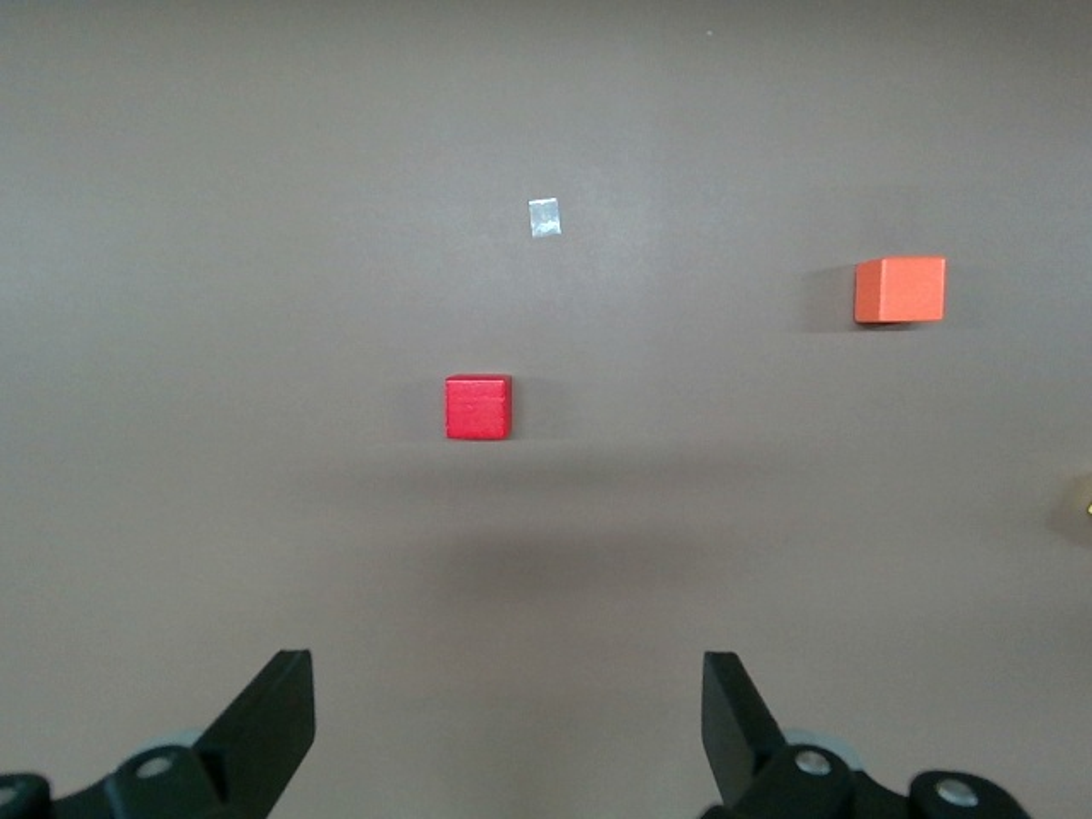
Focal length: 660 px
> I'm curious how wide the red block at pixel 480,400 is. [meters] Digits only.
0.052
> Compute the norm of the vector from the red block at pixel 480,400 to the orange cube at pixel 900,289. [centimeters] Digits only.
33.6
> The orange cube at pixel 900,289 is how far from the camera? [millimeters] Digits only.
505
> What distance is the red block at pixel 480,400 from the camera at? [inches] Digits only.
20.8
